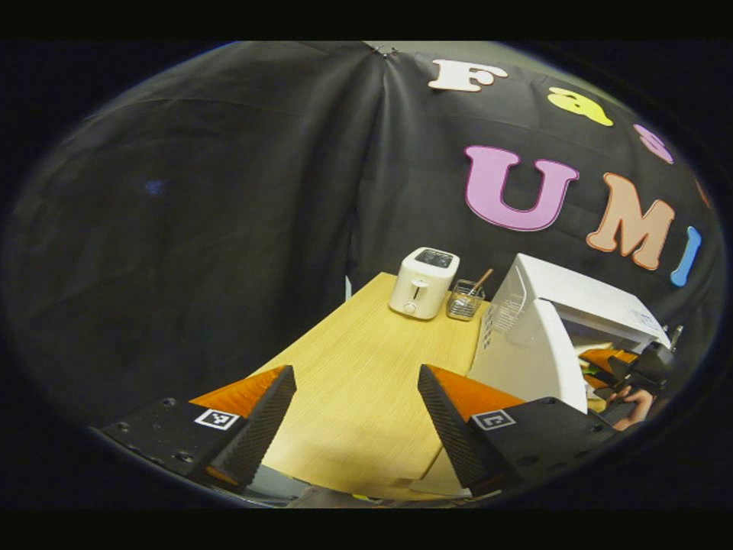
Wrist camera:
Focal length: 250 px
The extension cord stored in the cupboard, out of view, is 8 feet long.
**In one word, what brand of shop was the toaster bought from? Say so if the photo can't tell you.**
Unknown

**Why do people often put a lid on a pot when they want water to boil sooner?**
A lid traps heat and steam, so the water heats up faster.

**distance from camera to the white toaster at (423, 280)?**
54.2 centimeters

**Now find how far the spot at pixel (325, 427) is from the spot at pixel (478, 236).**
67.3 centimeters

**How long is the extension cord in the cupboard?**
The extension cord is 8 feet long.

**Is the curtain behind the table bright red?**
No, it's black.

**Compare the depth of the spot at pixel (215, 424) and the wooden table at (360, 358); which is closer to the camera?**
The spot at pixel (215, 424)

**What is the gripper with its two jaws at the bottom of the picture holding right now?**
It isn't holding anything; its two jaws are open and empty.

